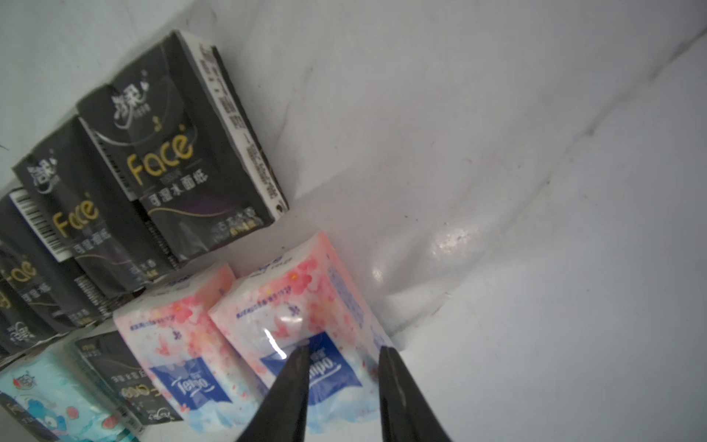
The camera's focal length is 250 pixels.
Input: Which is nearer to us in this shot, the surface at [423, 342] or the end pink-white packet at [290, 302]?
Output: The end pink-white packet at [290, 302].
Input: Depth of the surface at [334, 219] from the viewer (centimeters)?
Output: 10.6 centimeters.
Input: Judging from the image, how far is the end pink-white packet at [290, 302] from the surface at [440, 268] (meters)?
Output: 0.063 meters.
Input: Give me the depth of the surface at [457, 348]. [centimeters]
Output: 11.8 centimeters.
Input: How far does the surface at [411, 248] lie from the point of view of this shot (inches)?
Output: 4.1 inches.
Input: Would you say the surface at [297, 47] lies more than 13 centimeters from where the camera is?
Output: Nope.
